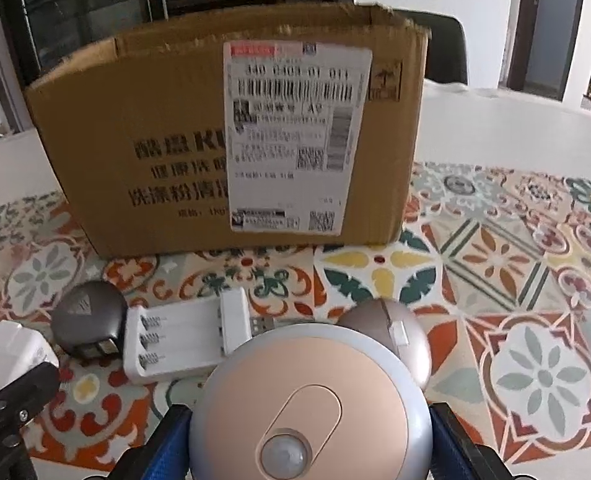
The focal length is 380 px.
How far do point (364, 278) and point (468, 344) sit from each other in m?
0.082

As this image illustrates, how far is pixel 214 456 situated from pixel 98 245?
23.6 cm

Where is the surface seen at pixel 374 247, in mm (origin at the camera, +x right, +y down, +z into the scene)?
(58, 5, 277)

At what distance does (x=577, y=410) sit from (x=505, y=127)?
412 mm

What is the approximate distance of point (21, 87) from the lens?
141.6 centimetres

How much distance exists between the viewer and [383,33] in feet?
0.592

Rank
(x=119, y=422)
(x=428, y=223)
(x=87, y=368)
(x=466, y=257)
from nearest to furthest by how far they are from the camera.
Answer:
(x=119, y=422)
(x=87, y=368)
(x=466, y=257)
(x=428, y=223)

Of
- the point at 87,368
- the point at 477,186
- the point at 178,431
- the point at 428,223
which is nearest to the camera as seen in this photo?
the point at 178,431

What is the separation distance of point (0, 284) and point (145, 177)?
196 millimetres

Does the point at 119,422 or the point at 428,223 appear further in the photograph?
the point at 428,223

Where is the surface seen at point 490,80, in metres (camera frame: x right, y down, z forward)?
(0.797, -0.708, 1.364)

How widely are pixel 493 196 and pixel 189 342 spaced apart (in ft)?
0.957

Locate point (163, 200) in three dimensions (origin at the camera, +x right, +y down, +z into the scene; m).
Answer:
(-0.089, -0.029, 0.248)

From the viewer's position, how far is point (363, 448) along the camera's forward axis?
0.269 feet

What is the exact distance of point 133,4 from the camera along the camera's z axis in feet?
4.162

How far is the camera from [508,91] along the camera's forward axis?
584mm

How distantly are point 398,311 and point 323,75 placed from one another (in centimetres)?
13.5

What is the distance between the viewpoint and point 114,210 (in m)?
0.250

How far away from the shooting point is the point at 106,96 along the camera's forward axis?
196 millimetres

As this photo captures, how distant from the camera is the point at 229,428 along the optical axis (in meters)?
0.087

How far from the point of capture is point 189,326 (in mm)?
221

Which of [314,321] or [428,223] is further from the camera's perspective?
[428,223]
